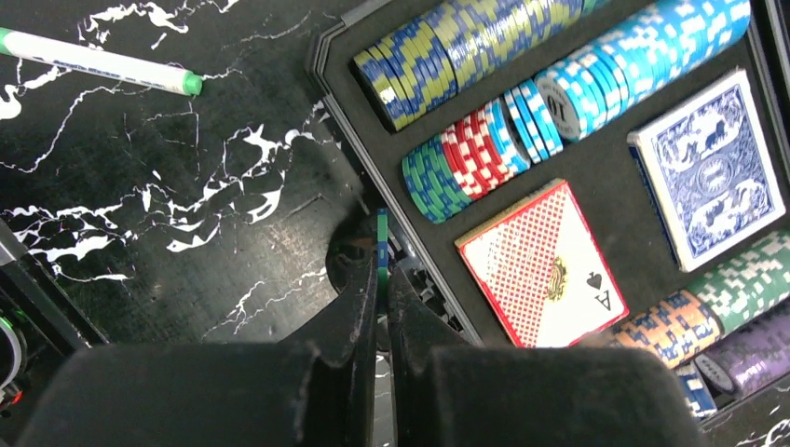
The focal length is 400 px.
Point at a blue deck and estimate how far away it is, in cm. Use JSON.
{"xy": [709, 172], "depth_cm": 21.4}
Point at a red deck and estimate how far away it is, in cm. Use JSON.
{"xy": [542, 264], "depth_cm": 21.3}
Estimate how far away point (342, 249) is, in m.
0.25
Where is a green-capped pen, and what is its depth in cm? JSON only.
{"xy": [93, 63], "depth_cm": 21.0}
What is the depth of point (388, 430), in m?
0.30
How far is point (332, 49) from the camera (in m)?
0.18
